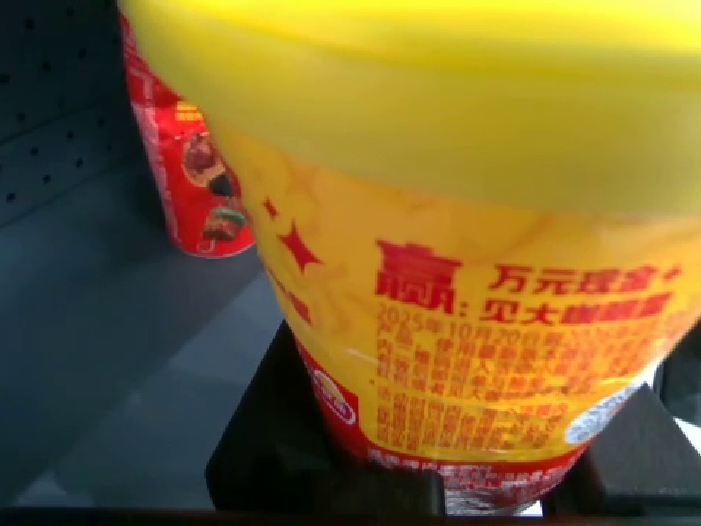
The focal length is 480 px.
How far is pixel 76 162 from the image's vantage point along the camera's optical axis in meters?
0.36

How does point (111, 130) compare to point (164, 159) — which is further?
point (111, 130)

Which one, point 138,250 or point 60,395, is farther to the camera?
point 138,250

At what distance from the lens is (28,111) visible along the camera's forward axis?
30.9cm

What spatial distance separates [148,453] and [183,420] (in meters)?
0.02

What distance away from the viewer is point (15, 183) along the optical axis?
32.6cm

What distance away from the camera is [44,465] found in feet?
0.84

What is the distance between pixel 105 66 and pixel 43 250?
0.13 metres

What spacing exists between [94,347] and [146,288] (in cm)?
4.9

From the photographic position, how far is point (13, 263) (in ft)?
1.06

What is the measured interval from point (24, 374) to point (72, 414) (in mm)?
37

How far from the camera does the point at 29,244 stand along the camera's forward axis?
0.33 m

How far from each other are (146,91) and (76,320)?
149mm

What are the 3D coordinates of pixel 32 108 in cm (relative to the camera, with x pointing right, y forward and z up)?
(-19.2, 30.9, 9.4)

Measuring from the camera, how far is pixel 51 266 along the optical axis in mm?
327

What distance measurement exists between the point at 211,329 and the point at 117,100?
7.05 inches

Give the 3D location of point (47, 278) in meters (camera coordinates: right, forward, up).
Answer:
(-0.192, 0.322, -0.010)

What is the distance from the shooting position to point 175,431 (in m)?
0.28

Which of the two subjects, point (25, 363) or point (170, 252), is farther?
point (170, 252)

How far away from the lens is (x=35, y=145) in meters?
0.32

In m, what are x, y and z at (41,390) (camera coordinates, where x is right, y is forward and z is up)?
(-0.170, 0.279, -0.071)
